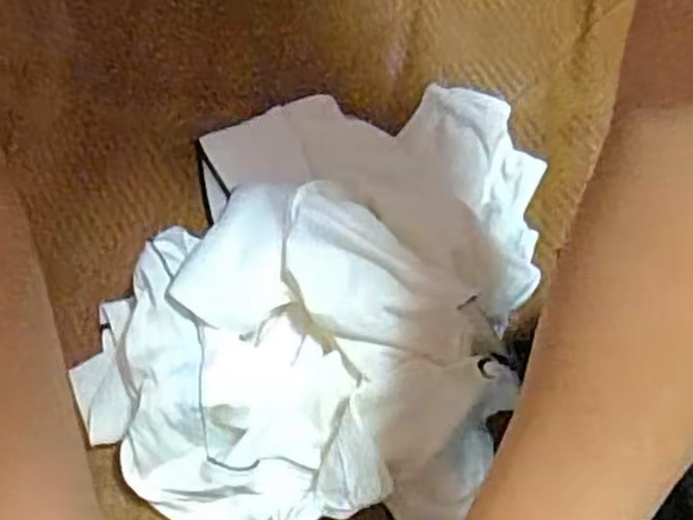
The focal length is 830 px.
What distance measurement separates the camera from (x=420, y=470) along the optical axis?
0.498 metres

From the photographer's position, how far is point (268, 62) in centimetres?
67.1

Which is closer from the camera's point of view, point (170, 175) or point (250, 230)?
point (250, 230)

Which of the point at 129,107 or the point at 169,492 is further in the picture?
the point at 129,107

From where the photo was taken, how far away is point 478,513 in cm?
32.9

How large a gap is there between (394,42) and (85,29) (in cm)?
25.6

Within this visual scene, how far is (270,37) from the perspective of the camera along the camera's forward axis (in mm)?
677

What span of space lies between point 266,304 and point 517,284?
166mm

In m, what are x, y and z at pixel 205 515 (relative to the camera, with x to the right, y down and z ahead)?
(-0.092, 0.168, 0.529)

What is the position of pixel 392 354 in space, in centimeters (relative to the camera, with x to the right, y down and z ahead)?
(2.8, 5.9, 51.2)

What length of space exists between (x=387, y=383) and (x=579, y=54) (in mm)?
316

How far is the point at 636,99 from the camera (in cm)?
28.3

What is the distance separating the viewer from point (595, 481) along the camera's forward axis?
0.299m

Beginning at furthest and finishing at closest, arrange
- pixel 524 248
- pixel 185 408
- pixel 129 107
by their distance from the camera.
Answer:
pixel 129 107
pixel 524 248
pixel 185 408

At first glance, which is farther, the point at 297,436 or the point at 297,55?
the point at 297,55

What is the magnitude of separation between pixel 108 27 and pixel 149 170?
0.135m

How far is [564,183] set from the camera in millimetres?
615

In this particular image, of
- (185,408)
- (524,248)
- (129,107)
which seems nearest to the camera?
(185,408)

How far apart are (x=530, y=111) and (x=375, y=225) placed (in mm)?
199

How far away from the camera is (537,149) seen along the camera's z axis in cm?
62.5

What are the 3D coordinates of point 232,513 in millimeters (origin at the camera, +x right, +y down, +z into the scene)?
(-75, 168, 533)

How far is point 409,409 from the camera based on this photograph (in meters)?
0.508

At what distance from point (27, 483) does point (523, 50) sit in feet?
1.666
